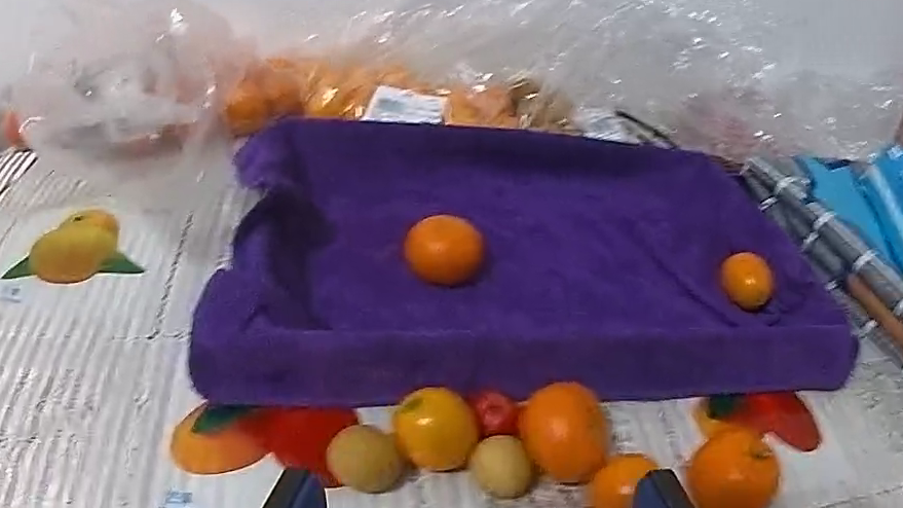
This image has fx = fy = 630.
Prompt: depth of the fruit at (560, 425)
Response: roughly 24.6 centimetres

Prompt: Looking at the picture, what's the actual width of the fruit at (560, 425)?
Response: roughly 3.4 centimetres

Prompt: Tell me: the purple towel at (594, 286) or the large orange at (731, 476), which is nearer the camera?
Response: the large orange

